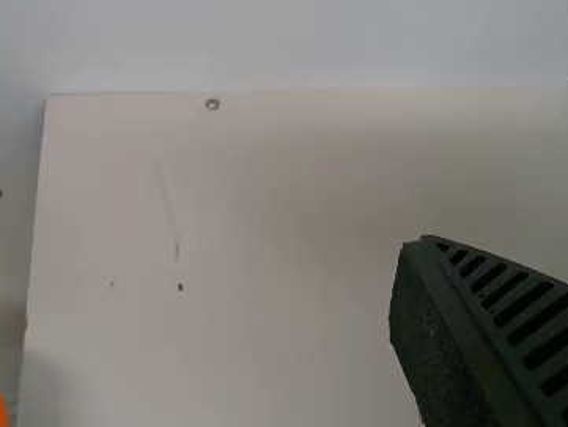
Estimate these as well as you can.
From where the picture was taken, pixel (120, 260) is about 52.1 cm away.
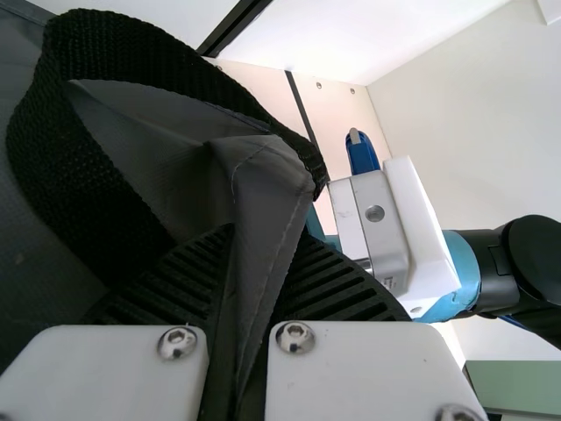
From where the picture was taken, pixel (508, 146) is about 67.8 cm away.
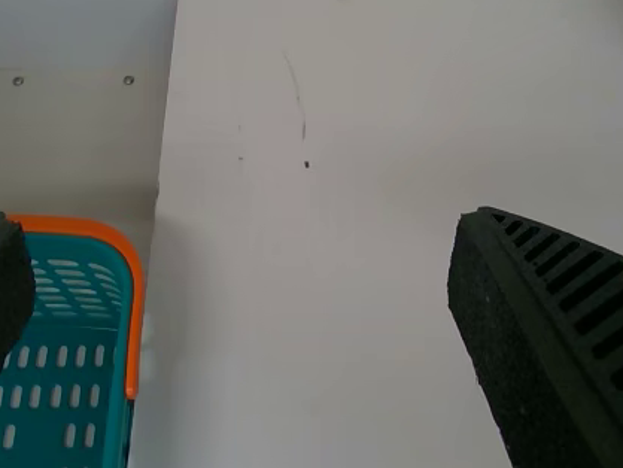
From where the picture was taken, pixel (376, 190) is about 49.6 cm away.
